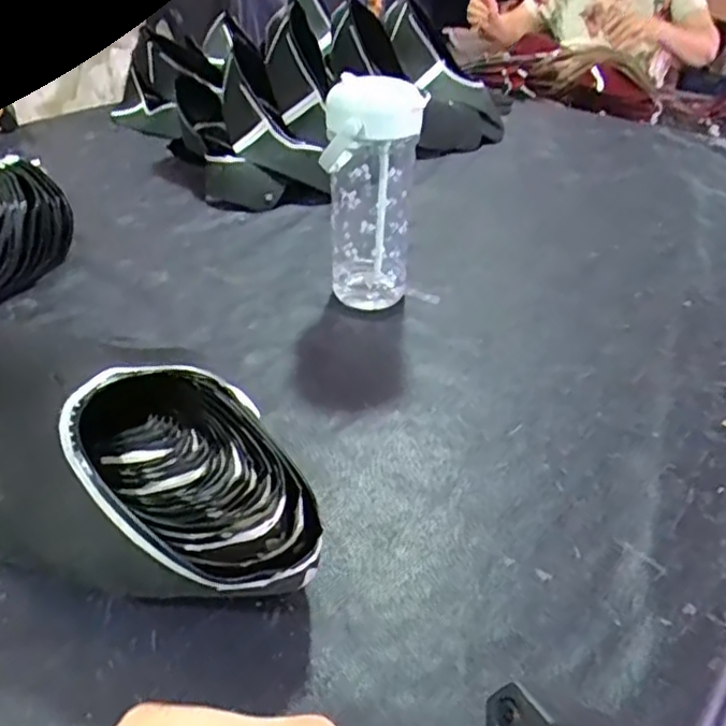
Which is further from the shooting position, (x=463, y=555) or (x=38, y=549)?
(x=463, y=555)

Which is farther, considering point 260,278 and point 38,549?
point 260,278

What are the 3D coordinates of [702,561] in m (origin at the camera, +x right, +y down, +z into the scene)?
(0.224, 0.130, 0.469)

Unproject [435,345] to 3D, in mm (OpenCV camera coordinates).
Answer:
(71, -17, 698)

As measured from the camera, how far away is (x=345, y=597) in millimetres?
443

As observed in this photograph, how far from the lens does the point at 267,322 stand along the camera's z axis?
0.705 m

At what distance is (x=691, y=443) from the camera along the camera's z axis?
1.869 feet

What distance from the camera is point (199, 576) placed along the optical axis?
39.0 centimetres

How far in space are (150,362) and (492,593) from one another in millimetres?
272

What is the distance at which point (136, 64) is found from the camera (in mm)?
1266

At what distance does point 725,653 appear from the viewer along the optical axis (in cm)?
41.8

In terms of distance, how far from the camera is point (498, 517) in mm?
506

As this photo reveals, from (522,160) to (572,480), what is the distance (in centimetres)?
66.7

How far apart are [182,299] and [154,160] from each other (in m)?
0.449

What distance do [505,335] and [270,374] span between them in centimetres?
23.1

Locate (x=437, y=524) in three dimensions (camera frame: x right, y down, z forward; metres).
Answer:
(0.052, 0.113, 0.497)

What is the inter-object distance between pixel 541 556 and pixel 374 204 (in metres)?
0.388

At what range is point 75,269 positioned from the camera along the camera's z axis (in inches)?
31.02

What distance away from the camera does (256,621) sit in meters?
0.423

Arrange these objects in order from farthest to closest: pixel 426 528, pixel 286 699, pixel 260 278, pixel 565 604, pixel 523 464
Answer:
pixel 260 278 > pixel 523 464 > pixel 426 528 > pixel 565 604 > pixel 286 699

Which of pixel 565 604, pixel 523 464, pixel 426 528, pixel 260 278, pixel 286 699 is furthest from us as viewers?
pixel 260 278

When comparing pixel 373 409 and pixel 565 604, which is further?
pixel 373 409

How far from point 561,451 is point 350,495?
0.174 m
